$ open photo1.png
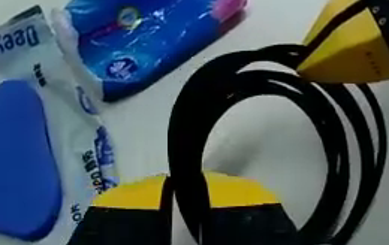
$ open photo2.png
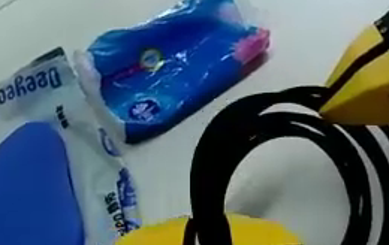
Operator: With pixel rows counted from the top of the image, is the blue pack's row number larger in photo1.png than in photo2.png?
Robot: no
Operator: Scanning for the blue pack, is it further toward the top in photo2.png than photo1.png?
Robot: no
